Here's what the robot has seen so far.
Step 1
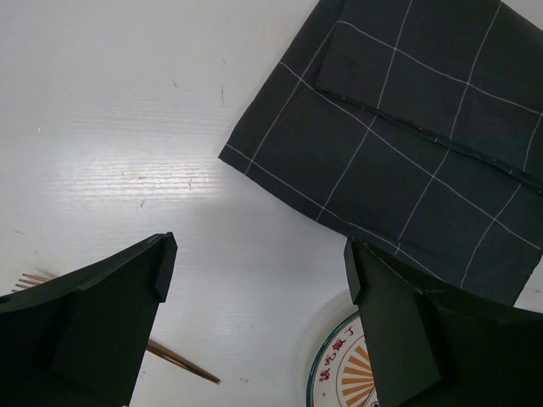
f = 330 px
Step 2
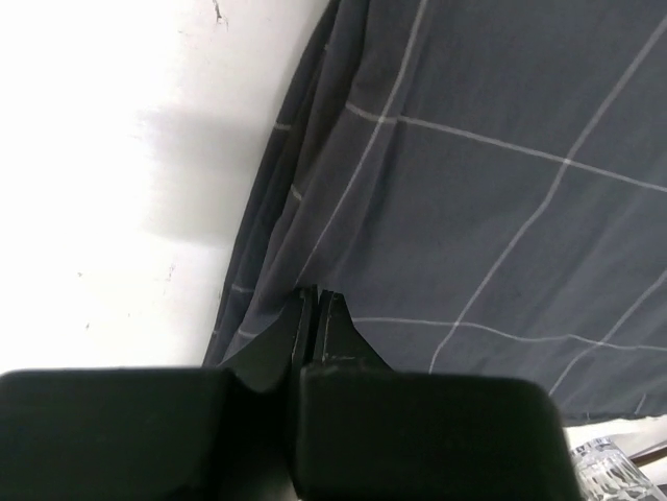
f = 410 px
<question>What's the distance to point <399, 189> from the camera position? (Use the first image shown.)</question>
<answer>34.5 centimeters</answer>
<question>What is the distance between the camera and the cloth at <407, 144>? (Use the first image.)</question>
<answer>34.5 centimeters</answer>
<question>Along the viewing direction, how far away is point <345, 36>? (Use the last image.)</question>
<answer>10.9 centimeters</answer>
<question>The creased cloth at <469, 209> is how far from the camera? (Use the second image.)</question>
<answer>15.4 centimeters</answer>
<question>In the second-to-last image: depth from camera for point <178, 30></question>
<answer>31.5 centimeters</answer>
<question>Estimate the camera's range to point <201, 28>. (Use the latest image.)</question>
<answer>10.2 centimeters</answer>
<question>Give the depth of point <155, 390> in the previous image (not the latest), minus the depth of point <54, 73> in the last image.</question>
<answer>23.8 centimeters</answer>
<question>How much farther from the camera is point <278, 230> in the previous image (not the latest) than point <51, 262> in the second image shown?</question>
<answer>20.9 centimeters</answer>
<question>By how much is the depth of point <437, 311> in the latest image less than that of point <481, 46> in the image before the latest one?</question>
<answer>16.4 centimeters</answer>
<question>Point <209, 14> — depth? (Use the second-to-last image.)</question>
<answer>31.7 centimeters</answer>
